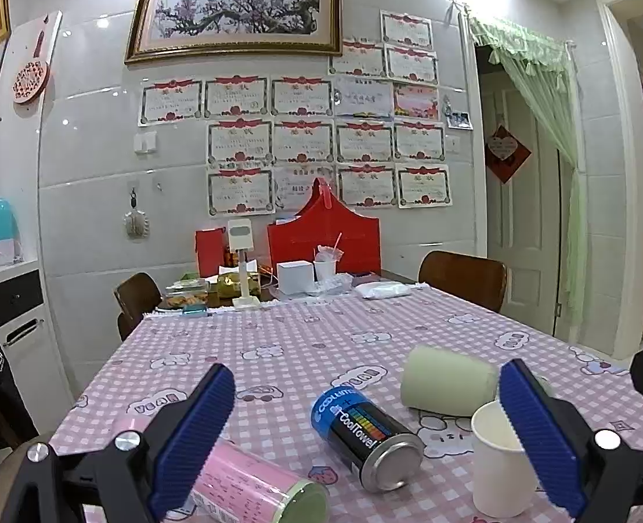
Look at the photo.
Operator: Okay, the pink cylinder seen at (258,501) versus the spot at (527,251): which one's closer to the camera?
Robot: The pink cylinder seen at (258,501).
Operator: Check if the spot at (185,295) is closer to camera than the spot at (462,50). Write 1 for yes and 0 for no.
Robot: 1
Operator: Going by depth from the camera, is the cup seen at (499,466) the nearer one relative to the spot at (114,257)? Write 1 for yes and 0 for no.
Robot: 1
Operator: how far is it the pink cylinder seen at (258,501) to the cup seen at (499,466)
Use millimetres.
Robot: 169 mm.
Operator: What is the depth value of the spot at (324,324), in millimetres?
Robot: 774 mm.
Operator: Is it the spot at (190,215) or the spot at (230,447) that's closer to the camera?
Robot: The spot at (230,447).
